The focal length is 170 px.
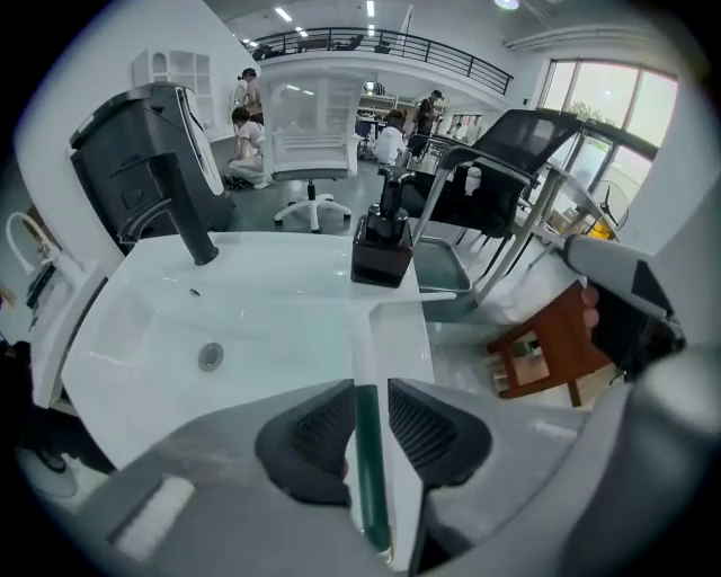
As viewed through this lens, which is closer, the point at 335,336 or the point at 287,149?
the point at 335,336

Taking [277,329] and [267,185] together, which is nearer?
[277,329]

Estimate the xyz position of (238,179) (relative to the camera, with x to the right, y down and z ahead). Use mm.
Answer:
(-1517, -1339, 1556)

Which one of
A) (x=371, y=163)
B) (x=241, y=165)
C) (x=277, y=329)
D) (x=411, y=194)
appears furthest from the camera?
(x=371, y=163)

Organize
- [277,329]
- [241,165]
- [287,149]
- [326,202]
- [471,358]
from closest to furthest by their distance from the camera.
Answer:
[277,329] → [287,149] → [471,358] → [326,202] → [241,165]

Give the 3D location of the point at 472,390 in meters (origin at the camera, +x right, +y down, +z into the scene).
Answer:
(0.521, 0.481, 0.666)

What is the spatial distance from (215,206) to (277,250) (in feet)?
3.721

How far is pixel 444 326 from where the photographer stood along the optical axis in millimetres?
745

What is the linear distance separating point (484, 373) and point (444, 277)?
56.1cm

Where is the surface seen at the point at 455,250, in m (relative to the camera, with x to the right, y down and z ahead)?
(0.657, -0.286, 1.118)

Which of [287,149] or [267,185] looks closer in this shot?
[287,149]

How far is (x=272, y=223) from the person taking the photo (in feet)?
3.452

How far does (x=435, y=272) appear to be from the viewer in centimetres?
92.4

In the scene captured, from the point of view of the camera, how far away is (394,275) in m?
0.191

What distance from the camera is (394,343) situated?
17.6cm

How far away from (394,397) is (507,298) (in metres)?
1.217

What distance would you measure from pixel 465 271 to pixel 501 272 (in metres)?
0.255

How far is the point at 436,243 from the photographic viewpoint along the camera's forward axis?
3.621 ft

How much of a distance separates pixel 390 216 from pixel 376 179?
6.998ft

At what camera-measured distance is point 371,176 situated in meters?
1.926

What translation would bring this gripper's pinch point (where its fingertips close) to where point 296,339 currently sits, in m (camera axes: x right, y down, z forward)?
(-0.079, -0.001, 0.059)

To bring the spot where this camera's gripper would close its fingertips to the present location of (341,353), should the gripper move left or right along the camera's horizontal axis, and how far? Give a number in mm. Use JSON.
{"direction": "left", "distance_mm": 30}

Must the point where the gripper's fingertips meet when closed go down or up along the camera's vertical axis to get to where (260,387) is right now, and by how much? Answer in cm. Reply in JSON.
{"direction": "down", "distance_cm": 4.1}

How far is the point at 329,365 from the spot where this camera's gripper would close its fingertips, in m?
0.066

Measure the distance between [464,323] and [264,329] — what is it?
0.841m

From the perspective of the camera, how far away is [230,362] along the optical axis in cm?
14.6

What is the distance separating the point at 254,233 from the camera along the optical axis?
25.5cm
